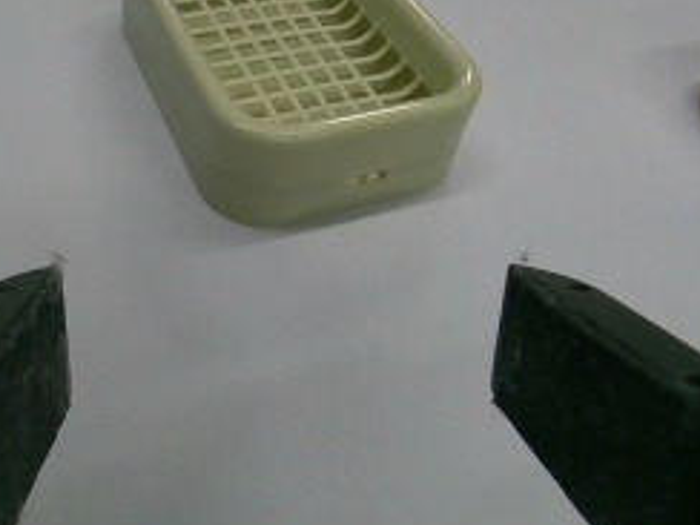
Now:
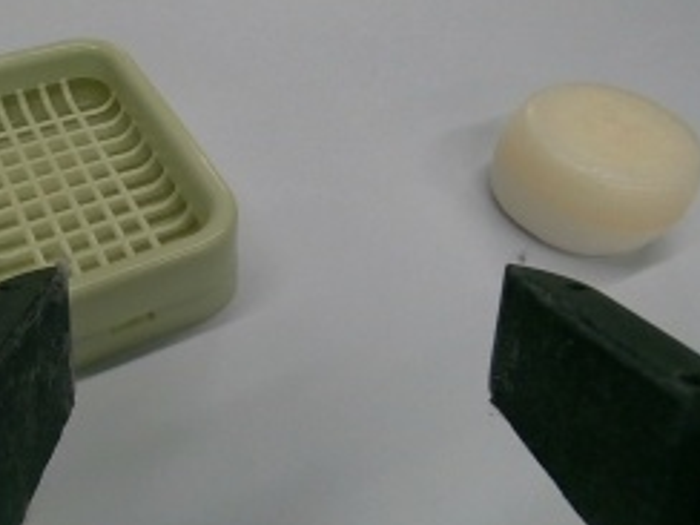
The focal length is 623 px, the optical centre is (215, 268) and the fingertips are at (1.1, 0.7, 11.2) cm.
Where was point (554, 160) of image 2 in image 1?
out of view
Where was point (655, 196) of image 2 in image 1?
out of view
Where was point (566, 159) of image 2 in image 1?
out of view
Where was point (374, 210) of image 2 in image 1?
[578, 113]
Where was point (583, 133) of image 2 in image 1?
out of view
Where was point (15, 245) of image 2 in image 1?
[244, 95]
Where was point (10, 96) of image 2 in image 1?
out of view
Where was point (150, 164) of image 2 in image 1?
[370, 36]
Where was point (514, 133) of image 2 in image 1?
out of view
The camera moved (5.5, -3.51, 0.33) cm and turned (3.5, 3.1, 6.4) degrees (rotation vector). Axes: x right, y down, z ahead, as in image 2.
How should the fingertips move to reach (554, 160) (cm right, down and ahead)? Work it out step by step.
In image 1: out of view, so can't triangulate
Depth ≈ 20.8 cm
Right of the camera = (x - centre x) · depth / focal length = (554 - 215) · 20.8 / 623 = 11.3 cm
Down from the camera = (y - centre y) · depth / focal length = (160 - 268) · 20.8 / 623 = -3.6 cm
Offset = (right, down, depth) - fingertips = (11.3, -3.6, 20.8) - (1.1, 0.7, 11.2) = (10.2, -4.3, 9.6) cm
Would the fingertips close on that exact spot? no
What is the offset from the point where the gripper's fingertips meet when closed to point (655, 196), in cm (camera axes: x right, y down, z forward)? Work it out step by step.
In image 1: out of view, so can't triangulate
Depth ≈ 20.2 cm
Right of the camera = (x - centre x) · depth / focal length = (655 - 215) · 20.2 / 623 = 14.3 cm
Down from the camera = (y - centre y) · depth / focal length = (196 - 268) · 20.2 / 623 = -2.3 cm
Offset = (right, down, depth) - fingertips = (14.3, -2.3, 20.2) - (1.1, 0.7, 11.2) = (13.2, -3.0, 9.0) cm
Would the fingertips close on that exact spot? no
